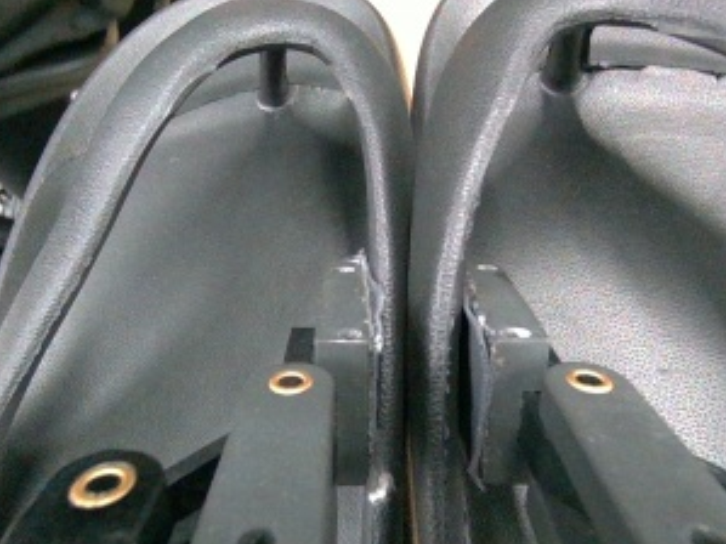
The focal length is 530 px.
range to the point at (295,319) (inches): 5.6
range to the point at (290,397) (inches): 2.6
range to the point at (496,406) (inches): 3.0
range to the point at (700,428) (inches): 3.8
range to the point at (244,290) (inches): 6.2
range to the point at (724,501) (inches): 2.0
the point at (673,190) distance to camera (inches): 5.3
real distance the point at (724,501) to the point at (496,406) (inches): 1.2
